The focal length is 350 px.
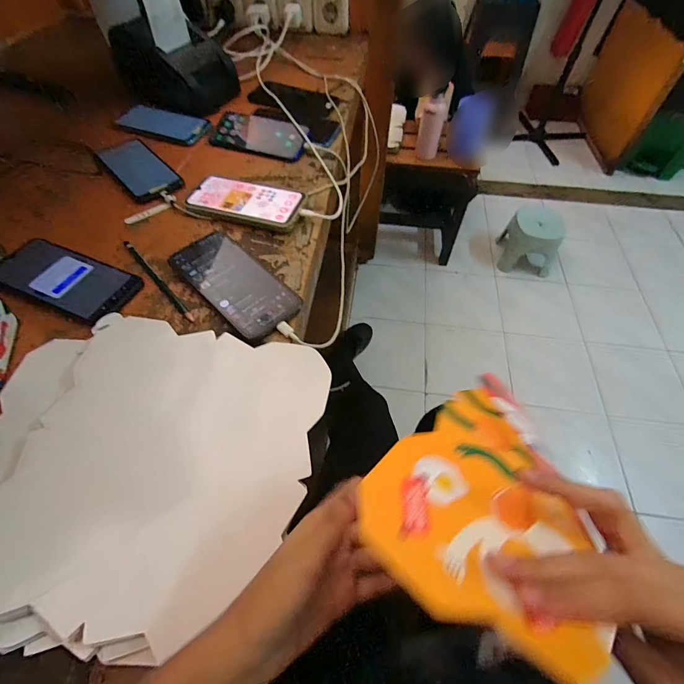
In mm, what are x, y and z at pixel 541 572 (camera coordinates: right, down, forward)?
(90, 104, 157)

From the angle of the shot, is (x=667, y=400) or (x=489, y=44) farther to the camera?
(x=489, y=44)

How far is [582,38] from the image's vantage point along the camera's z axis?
1.943 m

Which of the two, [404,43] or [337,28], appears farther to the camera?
[404,43]

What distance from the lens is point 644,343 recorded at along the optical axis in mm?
1351

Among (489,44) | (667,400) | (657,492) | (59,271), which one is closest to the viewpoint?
(59,271)

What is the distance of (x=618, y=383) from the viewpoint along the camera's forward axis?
4.111 feet

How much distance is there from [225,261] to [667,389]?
62.16 inches

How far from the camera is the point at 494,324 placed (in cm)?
140.0

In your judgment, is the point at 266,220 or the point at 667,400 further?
the point at 667,400

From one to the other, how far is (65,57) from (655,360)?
2045mm

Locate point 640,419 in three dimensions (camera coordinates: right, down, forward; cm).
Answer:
(102.3, 26.6, 118.9)

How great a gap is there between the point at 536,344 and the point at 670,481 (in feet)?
1.925

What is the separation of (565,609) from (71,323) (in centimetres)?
47.7

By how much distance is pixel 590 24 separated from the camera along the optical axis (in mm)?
1885

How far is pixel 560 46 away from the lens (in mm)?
2036

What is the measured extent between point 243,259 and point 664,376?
158.1 centimetres

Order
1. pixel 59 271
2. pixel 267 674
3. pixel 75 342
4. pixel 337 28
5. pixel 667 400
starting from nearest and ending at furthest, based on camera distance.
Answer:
pixel 267 674
pixel 75 342
pixel 59 271
pixel 337 28
pixel 667 400

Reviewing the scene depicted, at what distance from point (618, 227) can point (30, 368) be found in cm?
231.2

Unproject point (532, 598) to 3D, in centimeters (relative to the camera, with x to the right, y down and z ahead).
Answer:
(8.3, 11.2, 15.2)

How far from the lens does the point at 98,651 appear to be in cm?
23.0

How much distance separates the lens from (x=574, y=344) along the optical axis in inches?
52.04

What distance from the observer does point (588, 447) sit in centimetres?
113.7
